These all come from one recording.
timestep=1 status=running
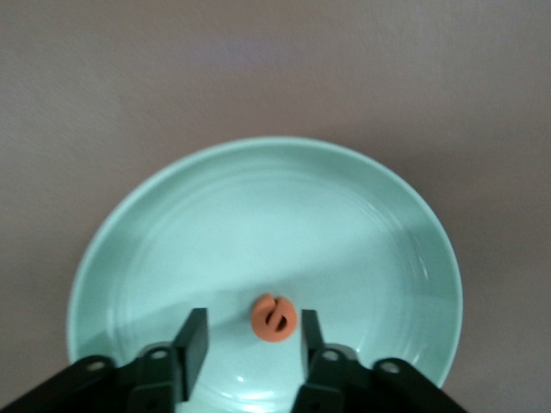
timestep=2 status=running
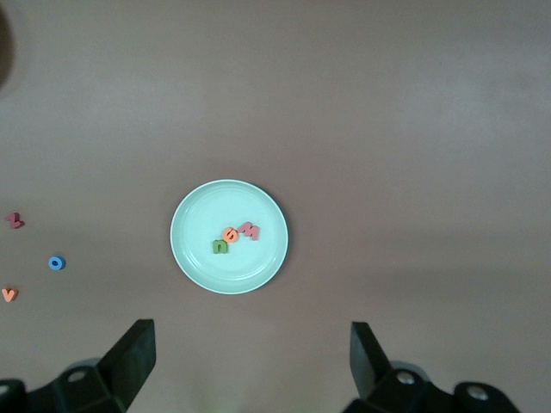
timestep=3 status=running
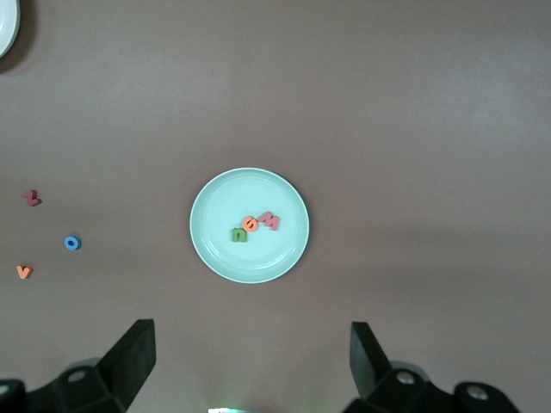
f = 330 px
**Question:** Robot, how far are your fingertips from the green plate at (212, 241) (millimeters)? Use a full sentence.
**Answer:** Right now, the green plate at (212, 241) is 427mm from the gripper tips.

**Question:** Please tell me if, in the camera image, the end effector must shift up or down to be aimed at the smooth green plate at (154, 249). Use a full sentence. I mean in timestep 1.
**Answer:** In the gripper's camera frame, the direction toward the smooth green plate at (154, 249) is up.

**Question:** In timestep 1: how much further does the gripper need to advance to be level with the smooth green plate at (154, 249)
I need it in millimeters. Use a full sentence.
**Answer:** The forward offset of the smooth green plate at (154, 249) from the gripper's fingertips along the approach axis is 8mm.

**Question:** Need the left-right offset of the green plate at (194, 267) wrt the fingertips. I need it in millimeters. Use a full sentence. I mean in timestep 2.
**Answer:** The arm's lateral step to align the jaws with the green plate at (194, 267) is 132mm to the left.

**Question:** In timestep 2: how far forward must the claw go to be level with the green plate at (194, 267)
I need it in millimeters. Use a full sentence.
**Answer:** Looking down the gripper's axis, the fingertips are behind the green plate at (194, 267) by 416mm.

